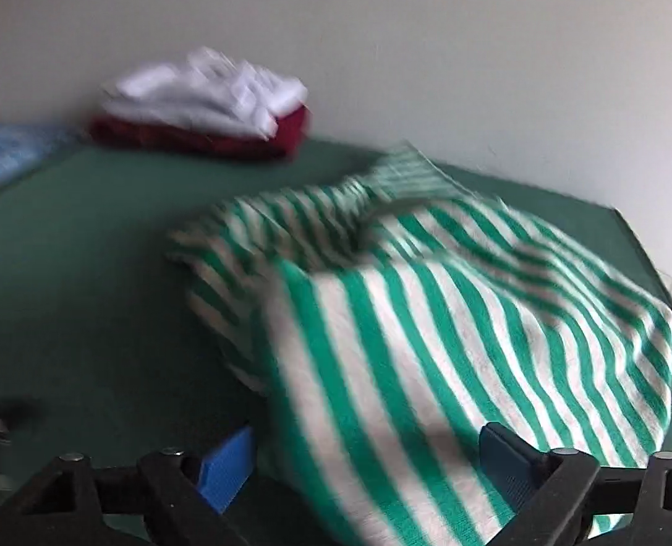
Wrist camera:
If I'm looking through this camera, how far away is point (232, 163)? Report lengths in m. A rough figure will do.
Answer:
Depth: 0.57 m.
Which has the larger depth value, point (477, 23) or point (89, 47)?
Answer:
Point (89, 47) is further away.
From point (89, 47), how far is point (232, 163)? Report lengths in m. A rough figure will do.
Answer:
Around 0.46 m, point to point.
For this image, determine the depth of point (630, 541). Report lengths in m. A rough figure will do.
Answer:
Somewhere near 0.05 m.
